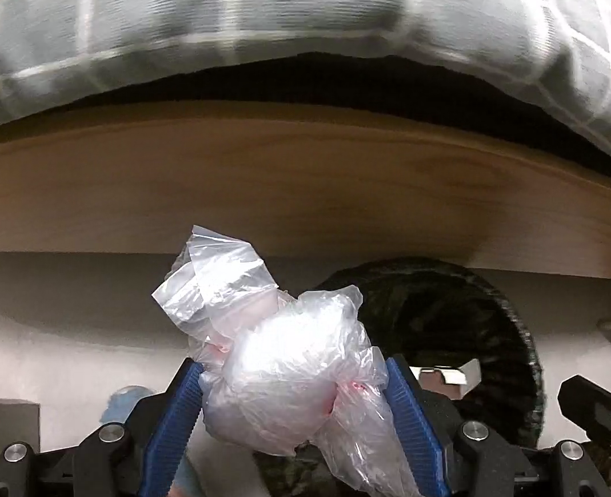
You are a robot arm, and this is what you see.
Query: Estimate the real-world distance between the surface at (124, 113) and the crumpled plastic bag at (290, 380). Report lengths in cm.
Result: 14.0
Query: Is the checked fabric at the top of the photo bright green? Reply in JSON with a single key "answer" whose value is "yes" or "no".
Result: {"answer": "no"}
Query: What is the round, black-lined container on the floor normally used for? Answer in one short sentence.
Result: It is normally used for holding trash.
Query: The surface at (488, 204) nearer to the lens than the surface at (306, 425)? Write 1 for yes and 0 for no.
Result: 0
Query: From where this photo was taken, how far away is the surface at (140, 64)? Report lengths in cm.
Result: 9.3
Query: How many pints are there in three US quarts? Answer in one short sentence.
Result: There are six pints in three US quarts.
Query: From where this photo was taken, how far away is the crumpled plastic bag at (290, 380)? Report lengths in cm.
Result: 8.2
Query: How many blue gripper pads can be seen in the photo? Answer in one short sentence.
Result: There are two blue gripper pads.
